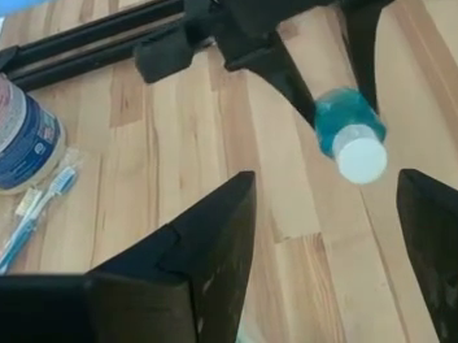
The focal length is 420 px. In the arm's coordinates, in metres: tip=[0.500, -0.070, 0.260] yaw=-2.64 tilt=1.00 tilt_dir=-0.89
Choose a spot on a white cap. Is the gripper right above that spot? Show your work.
White cap: pixel (361, 156)
Where the gripper would land: (402, 337)
Error right in the picture ≈ 0.002 m
Error up in the picture ≈ 0.047 m
Picture right, in the arm's axes = (cos(yaw), sin(yaw)) = (cos(-2.64), sin(-2.64)) = (-0.877, -0.481)
Picture up, in the arm's axes = (-sin(yaw), cos(yaw)) = (0.481, -0.877)
Move = error right × picture right + error up × picture up = 0.002 × (-0.877, -0.481) + 0.047 × (0.481, -0.877) = (0.021, -0.042) m
New position = tip + move = (0.500, -0.070) + (0.021, -0.042) = (0.521, -0.112) m
Distance to move = √(0.021² + (-0.042)²) = 0.047 m
Lined up (within 0.02 m)? 0.047 ≥ 0.02, so no
